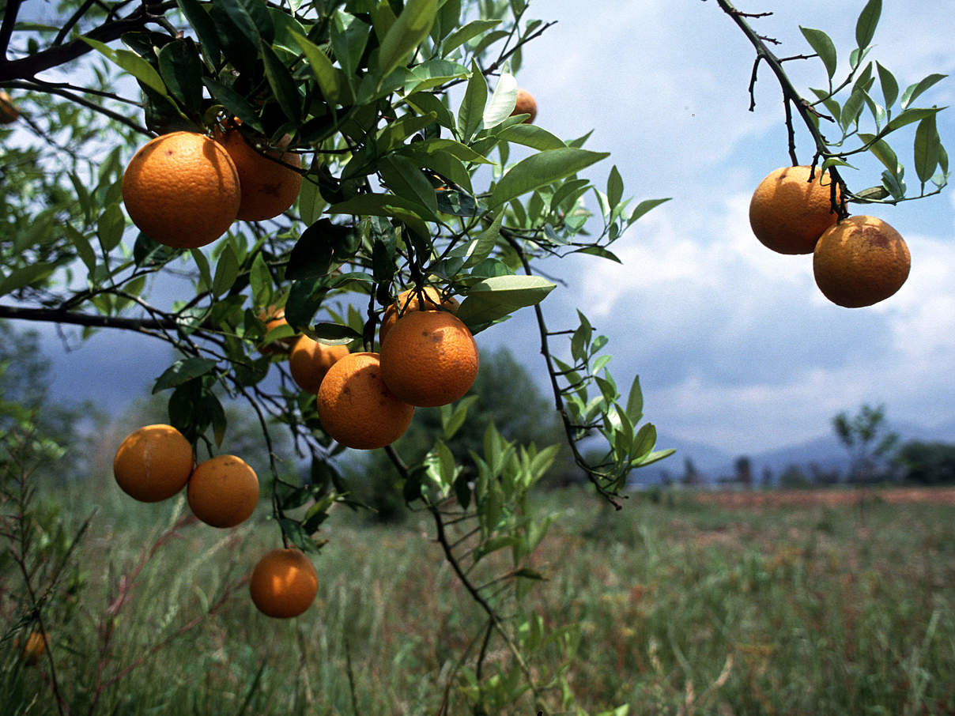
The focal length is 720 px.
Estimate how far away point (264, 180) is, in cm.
52.0
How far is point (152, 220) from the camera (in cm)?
47.1
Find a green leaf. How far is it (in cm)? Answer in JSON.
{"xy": [541, 172], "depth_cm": 45.7}
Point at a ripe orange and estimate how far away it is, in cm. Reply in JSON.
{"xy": [182, 190], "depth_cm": 46.2}
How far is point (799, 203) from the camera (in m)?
0.64
